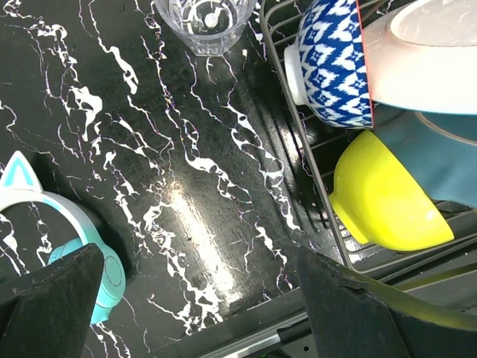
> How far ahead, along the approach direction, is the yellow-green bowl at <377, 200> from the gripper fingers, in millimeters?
Something like 83 millimeters.
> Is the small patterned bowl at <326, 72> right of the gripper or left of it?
The answer is right.
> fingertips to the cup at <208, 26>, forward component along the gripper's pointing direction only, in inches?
About 11.0 inches along the axis.
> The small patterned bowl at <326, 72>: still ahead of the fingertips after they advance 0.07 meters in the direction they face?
Yes.
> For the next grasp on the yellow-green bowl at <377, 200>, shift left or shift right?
Easy: right.
